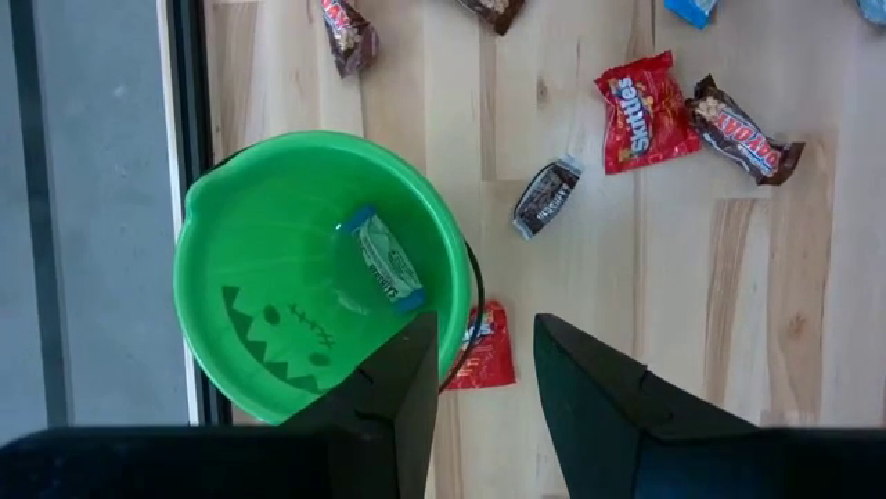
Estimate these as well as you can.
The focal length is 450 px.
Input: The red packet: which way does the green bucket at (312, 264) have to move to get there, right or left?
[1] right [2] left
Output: [1] right
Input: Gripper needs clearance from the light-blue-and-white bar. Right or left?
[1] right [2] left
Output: [1] right
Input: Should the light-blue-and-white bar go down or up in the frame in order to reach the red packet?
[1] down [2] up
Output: [1] down
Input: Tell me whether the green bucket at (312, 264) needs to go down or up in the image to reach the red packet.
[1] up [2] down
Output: [2] down
